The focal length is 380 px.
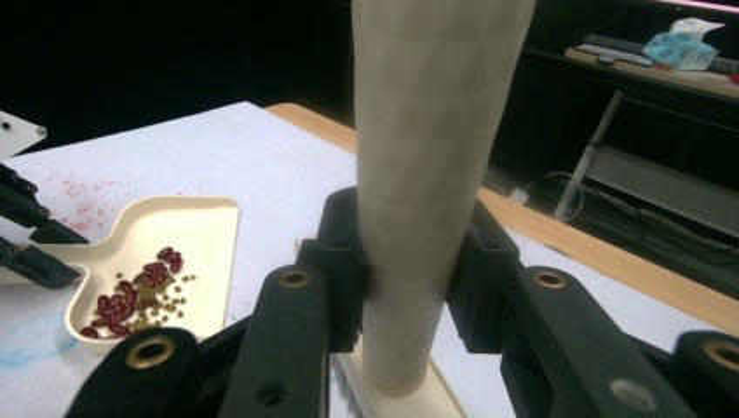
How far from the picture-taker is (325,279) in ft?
0.24

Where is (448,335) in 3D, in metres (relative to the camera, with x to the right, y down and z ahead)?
(0.065, 0.103, 0.309)

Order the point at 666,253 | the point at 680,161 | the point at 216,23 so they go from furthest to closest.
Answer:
the point at 666,253 > the point at 680,161 > the point at 216,23

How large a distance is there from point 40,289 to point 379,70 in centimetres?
36.8

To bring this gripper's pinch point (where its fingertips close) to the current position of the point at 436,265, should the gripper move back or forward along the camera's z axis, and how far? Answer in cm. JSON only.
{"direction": "back", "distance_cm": 3.0}

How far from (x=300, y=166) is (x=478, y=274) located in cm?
44.7

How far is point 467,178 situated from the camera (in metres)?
0.07

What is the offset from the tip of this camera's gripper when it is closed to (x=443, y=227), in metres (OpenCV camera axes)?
(0.006, -0.003, -0.037)

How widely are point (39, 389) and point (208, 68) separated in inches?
47.92

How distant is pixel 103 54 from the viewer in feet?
3.27

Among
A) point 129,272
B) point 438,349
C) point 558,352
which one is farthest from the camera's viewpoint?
point 129,272

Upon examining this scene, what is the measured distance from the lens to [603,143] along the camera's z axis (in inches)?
58.13

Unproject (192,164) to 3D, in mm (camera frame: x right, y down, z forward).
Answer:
(-224, -56, 480)

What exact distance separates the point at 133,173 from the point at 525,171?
1711 millimetres

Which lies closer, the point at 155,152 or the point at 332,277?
the point at 332,277

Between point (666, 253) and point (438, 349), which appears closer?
point (438, 349)

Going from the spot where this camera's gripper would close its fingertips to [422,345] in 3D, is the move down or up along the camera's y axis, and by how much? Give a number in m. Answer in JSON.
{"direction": "down", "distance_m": 0.032}

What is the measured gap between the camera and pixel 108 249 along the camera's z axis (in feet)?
1.09

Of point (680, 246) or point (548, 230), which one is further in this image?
point (680, 246)

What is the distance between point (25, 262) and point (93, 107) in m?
0.95

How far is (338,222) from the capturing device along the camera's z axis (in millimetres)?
88

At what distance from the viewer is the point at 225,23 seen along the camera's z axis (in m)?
1.24

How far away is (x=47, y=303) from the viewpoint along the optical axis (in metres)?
0.29

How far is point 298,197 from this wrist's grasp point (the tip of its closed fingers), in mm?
347

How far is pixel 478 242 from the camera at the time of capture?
78 mm

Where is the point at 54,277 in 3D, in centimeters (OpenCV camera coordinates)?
(-24.2, 5.3, 28.9)

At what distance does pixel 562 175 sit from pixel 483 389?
1600 millimetres
